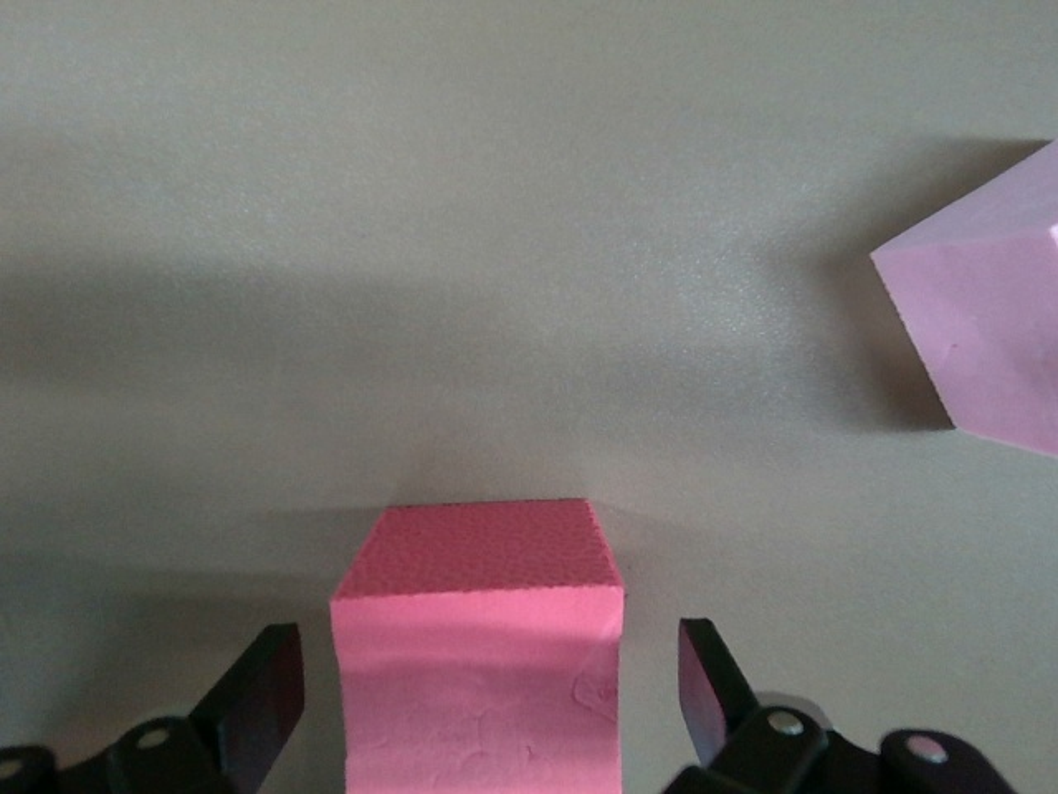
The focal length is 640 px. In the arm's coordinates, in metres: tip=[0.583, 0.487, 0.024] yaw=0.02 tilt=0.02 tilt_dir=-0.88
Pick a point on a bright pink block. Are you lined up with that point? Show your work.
Bright pink block: pixel (475, 612)
Going straight down, the gripper lands at: (490, 632)
Error right in the image ≈ -0.001 m
Error up in the image ≈ 0.022 m
Image right, in the arm's axes = (cos(yaw), sin(yaw)) = (cos(0.02), sin(0.02)) = (1.000, 0.020)
Image up, in the arm's axes = (-sin(yaw), cos(yaw)) = (-0.020, 1.000)
Move = error right · image right + error up · image up = -0.001 · (1.000, 0.020) + 0.022 · (-0.020, 1.000) = (-0.001, 0.022) m
Target = tip + move = (0.583, 0.487) + (-0.001, 0.022) = (0.582, 0.509) m
Length of the move = √((-0.001)² + 0.022²) = 0.022 m
Lined up (within 0.02 m)? 0.022 ≥ 0.02, so no
